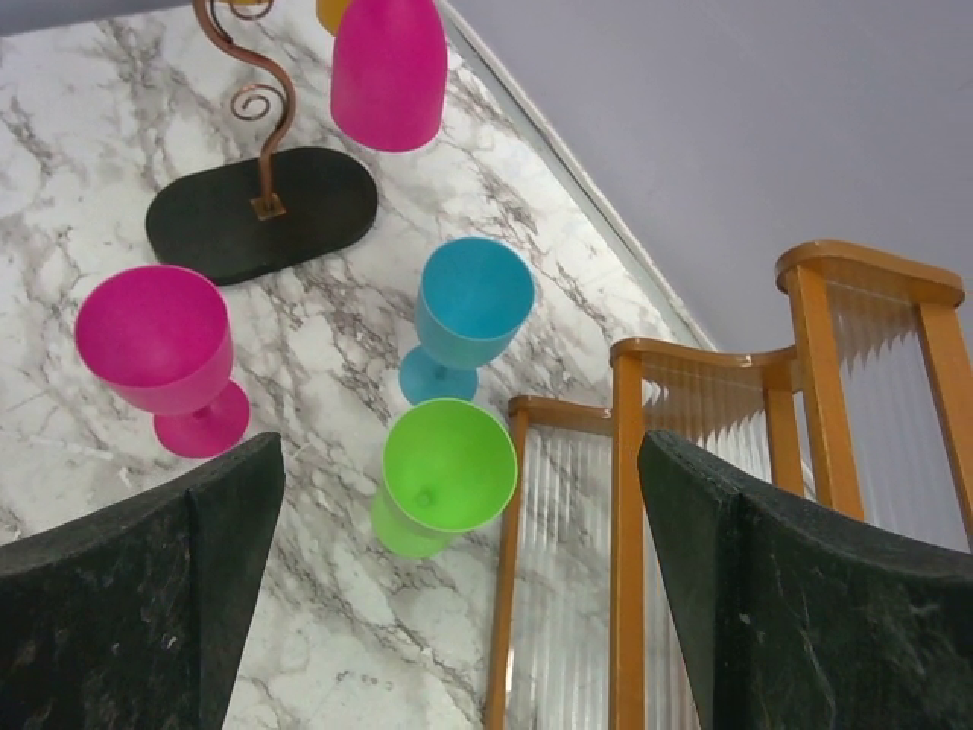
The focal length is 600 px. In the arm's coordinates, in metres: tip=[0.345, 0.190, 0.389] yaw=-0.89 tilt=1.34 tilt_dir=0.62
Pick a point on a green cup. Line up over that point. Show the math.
Green cup: at (450, 457)
Where the gripper would land: (359, 591)
Gap right in the image ~ 0.051 m
Gap up in the image ~ 0.082 m
Image right, in the arm's axes = (cos(yaw), sin(yaw)) = (cos(-0.89), sin(-0.89)) = (0.629, -0.777)
Image up, in the arm's axes = (-sin(yaw), cos(yaw)) = (0.777, 0.629)
Move = gap right * image right + gap up * image up = 0.051 * (0.629, -0.777) + 0.082 * (0.777, 0.629) = (0.096, 0.012) m
Goal = tip + move = (0.345, 0.190) + (0.096, 0.012) = (0.441, 0.202) m
Length of the move = sqrt(0.096**2 + 0.012**2) = 0.097 m
Lined up before moving (within 0.02 m)? 0.097 >= 0.02, so no
